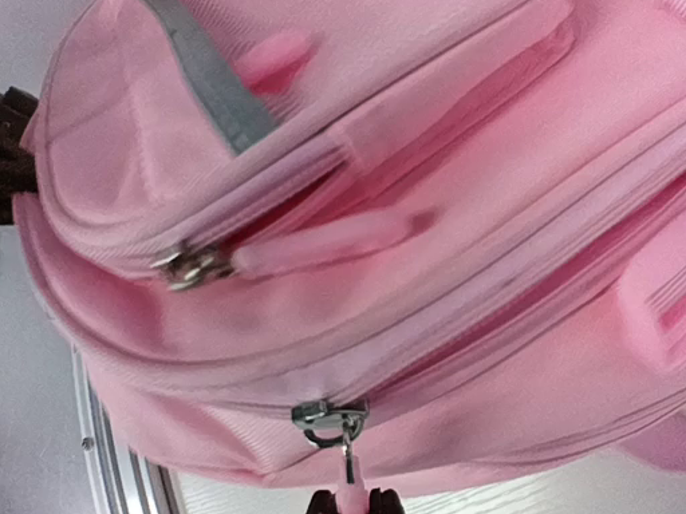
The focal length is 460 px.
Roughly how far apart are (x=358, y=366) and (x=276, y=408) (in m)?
0.019

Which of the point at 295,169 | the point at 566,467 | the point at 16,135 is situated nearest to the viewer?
the point at 295,169

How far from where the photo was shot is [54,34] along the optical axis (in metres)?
0.470

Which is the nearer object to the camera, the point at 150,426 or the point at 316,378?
the point at 316,378

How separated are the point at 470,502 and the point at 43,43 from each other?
666 millimetres

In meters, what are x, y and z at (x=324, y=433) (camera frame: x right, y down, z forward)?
(-0.004, 0.034, 0.084)

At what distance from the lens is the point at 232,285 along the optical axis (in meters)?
0.090

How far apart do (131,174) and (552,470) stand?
186mm

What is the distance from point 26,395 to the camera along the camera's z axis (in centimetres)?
42.3

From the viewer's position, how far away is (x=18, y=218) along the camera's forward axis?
0.116 metres

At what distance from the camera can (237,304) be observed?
0.088 metres

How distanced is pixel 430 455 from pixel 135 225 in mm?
88

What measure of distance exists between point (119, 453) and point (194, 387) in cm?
28.6

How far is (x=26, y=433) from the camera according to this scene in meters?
0.408

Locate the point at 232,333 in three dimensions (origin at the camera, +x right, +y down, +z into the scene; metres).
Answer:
(-0.021, 0.015, 0.085)

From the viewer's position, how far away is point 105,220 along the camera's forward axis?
0.087 meters

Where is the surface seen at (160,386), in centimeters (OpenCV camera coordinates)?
(-3.7, 2.6, 8.5)

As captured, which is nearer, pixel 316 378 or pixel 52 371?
pixel 316 378

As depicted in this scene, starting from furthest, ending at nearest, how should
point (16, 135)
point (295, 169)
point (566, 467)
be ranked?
point (16, 135)
point (566, 467)
point (295, 169)

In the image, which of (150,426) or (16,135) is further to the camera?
(16,135)

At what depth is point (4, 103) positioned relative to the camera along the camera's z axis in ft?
1.056

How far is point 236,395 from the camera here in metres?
0.083
